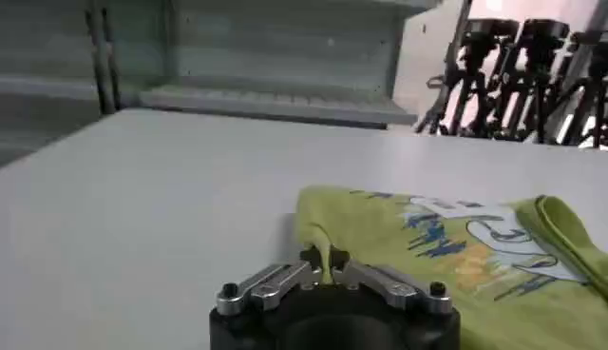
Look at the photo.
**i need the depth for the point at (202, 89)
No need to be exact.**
1079mm

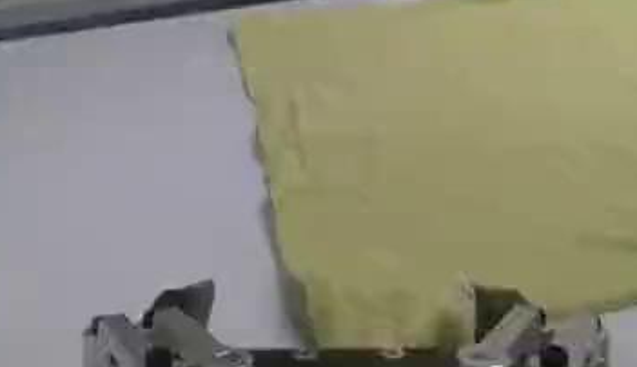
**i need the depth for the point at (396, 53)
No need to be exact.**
461mm

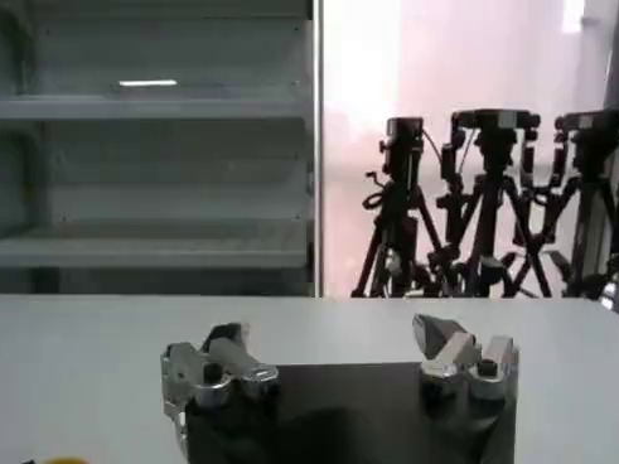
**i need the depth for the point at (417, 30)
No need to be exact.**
1428mm

